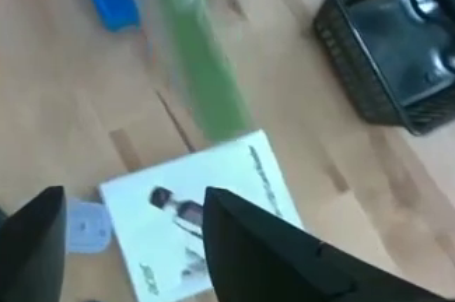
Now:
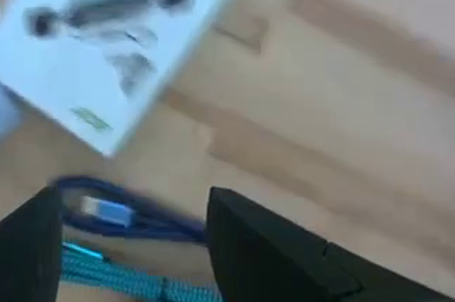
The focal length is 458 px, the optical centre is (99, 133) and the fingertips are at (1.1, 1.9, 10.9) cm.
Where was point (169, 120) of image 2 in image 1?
out of view
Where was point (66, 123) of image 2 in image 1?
[133, 270]
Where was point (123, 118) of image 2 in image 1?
[170, 293]
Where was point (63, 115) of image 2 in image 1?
[133, 264]
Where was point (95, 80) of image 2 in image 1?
[169, 256]
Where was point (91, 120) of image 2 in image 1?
[150, 282]
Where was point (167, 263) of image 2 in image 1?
out of view
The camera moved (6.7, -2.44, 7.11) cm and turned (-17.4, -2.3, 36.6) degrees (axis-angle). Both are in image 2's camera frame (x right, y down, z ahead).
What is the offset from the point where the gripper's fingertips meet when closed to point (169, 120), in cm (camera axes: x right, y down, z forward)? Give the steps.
Same point in image 1: out of view, so can't triangulate
Depth ≈ 23.4 cm
Right of the camera = (x − centre x) × depth ÷ focal length = (169 − 99) × 23.4 ÷ 458 = 3.6 cm
Down from the camera = (y − centre y) × depth ÷ focal length = (120 − 133) × 23.4 ÷ 458 = -0.7 cm
Offset = (right, down, depth) − fingertips = (3.6, -0.7, 23.4) − (1.1, 1.9, 10.9) = (2.5, -2.6, 12.5) cm
Would the fingertips close on that exact spot? no
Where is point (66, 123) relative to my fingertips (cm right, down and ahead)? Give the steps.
Same point in image 1: (133, 270)
Lens distortion: small
Without the rotation = (133, 270) rotated by (17.4, 2.3, -36.6) degrees = (180, 85)
Parallax in x = 180 − 66 = 114 px
Pixels from centre = 180 − 99 = 81 px
Depth = (focal length × move right − pixels from centre × move ahead) ÷ parallax = (458 × 6.7 − 81 × 7.11) ÷ 114 = (3068.6 − 575.91) ÷ 114 = 2492.69 ÷ 114 = 21.9 cm
Right of the camera = (x − centre x) × depth ÷ focal length = (66 − 99) × 21.9 ÷ 458 = -1.6 cm
Down from the camera = (y − centre y) × depth ÷ focal length = (123 − 133) × 21.9 ÷ 458 = -0.5 cm
Offset = (right, down, depth) − fingertips = (-1.6, -0.5, 21.9) − (1.1, 1.9, 10.9) = (-2.7, -2.4, 11.0) cm
Would the fingertips close on that exact spot? no
